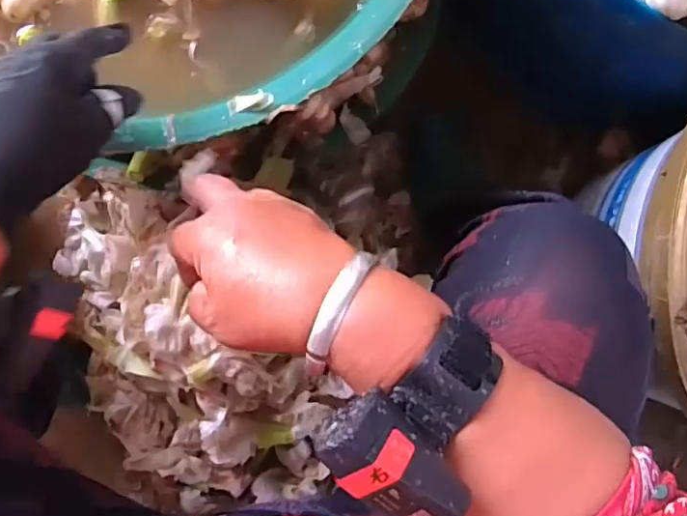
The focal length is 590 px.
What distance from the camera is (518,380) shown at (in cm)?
26.1

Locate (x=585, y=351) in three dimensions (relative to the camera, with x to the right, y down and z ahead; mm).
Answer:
(127, 52, 288)

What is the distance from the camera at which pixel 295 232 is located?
26.9 centimetres

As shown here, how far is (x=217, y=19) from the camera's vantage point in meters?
0.402

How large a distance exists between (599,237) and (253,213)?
7.65 inches

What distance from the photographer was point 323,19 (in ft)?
1.335

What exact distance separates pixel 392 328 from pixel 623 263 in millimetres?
160

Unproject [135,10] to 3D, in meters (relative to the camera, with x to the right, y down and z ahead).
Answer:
(-0.150, -0.182, 0.390)

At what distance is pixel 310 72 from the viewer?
384 millimetres

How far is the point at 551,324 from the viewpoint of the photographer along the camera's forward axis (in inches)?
11.61

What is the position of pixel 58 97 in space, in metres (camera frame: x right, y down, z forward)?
(-0.144, -0.080, 0.268)

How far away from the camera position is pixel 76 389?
0.635 metres

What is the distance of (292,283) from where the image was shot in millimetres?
254

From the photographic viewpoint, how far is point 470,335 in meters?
0.257
